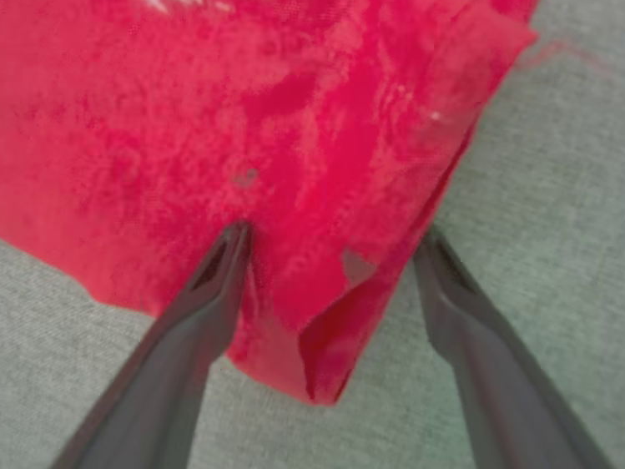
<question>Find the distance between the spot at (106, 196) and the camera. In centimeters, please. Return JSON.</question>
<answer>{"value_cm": 10}</answer>
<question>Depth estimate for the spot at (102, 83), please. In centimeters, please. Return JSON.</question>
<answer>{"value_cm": 10}</answer>
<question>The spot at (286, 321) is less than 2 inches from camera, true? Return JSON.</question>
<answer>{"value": false}</answer>
